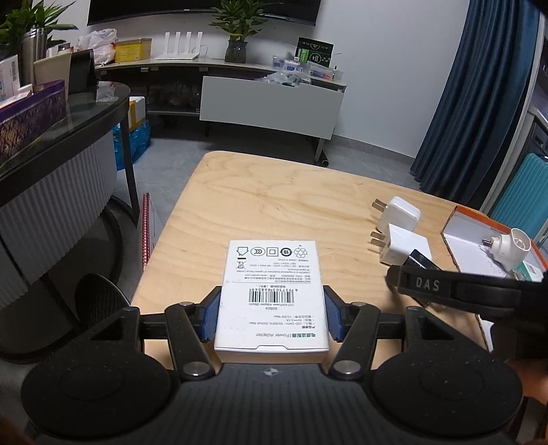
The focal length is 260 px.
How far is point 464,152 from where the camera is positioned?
1044mm

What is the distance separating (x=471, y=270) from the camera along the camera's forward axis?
27.2 cm

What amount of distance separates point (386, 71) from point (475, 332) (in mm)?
1568

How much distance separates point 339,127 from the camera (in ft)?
5.002

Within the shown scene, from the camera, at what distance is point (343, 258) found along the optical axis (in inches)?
9.94

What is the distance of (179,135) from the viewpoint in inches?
50.70

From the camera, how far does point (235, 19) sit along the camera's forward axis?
88.3 centimetres

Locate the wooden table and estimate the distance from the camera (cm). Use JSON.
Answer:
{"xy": [274, 199], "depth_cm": 30.9}

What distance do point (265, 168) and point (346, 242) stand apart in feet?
0.540

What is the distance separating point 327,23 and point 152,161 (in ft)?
3.944

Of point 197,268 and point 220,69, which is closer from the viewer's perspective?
point 197,268

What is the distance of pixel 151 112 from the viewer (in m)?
1.069

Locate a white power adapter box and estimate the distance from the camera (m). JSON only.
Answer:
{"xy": [272, 294], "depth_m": 0.142}

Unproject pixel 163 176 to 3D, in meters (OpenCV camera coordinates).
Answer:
(-0.457, -0.244, 0.987)

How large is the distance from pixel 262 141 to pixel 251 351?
1.396 metres

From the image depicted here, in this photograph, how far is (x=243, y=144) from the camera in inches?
51.83

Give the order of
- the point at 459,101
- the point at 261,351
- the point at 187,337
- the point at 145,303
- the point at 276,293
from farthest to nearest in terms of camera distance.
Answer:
1. the point at 459,101
2. the point at 145,303
3. the point at 276,293
4. the point at 261,351
5. the point at 187,337

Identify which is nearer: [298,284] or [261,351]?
[261,351]

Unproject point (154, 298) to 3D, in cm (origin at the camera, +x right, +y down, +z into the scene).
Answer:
(-9.2, 4.9, 18.2)
